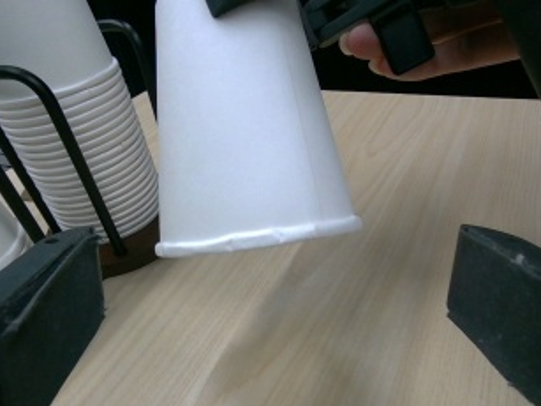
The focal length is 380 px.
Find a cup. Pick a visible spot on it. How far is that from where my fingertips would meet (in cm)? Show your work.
Where the fingertips would meet: pixel (277, 237), depth ≈ 11.4 cm
Cup: pixel (251, 133), depth ≈ 11.6 cm
Ahead = object depth - fingertip depth = 11.6 - 11.4 = 0.2 cm
Right of the fingertips ≈ -0.8 cm
Down from the fingertips ≈ -3.1 cm
Straight-line distance = √(ahead² + right² + down²) = √(0.2² + (-0.8)² + (-3.1)²) = 3.2 cm
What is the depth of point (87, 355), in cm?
19.6
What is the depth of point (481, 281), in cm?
8.0
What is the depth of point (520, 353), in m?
0.07
